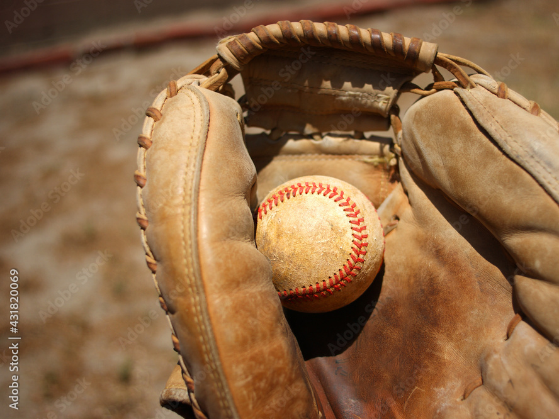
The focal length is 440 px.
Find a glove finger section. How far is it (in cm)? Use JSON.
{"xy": [218, 265], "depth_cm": 20.3}
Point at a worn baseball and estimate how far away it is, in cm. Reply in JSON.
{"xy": [320, 243], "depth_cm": 23.8}
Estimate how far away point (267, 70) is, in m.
0.29
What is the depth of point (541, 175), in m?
0.21
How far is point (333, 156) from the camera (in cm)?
31.7
